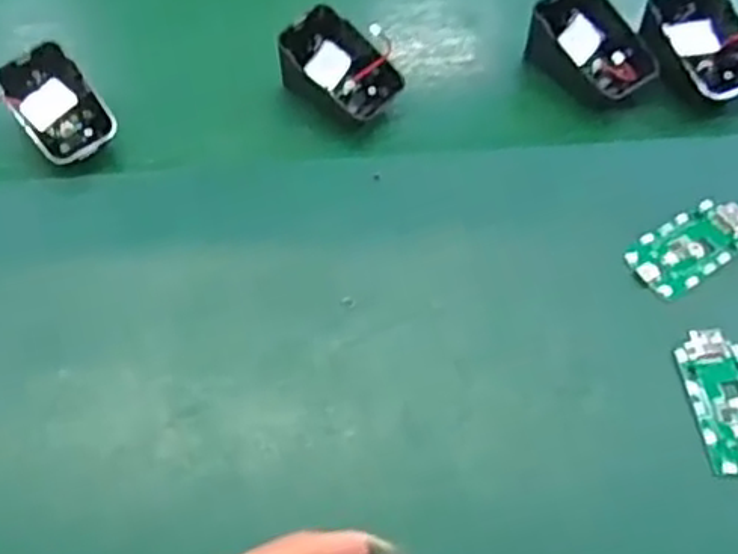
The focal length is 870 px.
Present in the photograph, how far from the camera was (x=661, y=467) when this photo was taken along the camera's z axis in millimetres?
409

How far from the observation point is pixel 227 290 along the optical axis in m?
0.42

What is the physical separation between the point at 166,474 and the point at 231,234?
4.97 inches

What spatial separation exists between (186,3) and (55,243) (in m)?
0.44

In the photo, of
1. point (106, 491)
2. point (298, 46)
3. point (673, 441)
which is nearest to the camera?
point (106, 491)

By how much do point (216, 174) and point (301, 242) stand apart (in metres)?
0.07

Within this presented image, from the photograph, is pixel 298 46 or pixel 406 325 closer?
pixel 406 325

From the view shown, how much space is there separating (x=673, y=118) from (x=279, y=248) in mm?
248

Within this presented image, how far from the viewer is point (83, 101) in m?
0.46

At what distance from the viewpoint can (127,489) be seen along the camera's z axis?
375 millimetres

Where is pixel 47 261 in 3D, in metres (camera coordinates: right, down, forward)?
(-0.166, -0.007, 0.425)

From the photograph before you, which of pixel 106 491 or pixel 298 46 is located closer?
pixel 106 491

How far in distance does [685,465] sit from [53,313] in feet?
0.96

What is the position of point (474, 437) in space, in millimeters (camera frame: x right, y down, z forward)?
(43, 69, 402)

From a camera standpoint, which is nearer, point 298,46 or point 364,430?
point 364,430

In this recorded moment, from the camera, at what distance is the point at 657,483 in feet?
1.33

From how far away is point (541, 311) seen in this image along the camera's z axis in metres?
0.43

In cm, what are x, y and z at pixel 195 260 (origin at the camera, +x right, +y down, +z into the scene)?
(-8.9, -0.8, 43.0)

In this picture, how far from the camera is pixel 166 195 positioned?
0.45 metres

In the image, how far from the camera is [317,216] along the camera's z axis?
1.464ft

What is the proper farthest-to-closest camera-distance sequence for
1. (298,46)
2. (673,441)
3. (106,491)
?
1. (298,46)
2. (673,441)
3. (106,491)

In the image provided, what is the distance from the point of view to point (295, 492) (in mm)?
383

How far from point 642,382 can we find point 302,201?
0.18 metres
